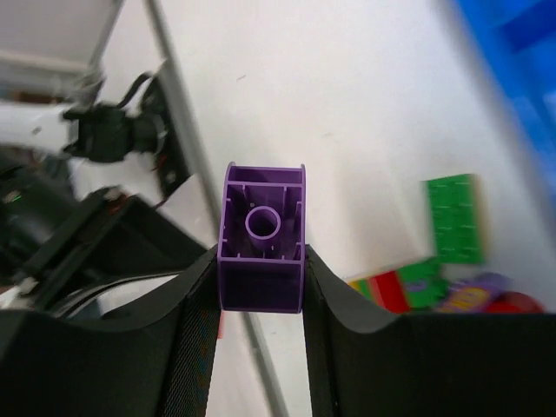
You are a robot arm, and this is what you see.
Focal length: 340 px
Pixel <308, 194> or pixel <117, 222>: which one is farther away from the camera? Pixel <308, 194>
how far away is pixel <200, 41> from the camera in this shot Approx. 49.1cm
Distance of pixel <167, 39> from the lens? Approx. 55.6cm
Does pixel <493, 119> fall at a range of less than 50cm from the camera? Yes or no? Yes
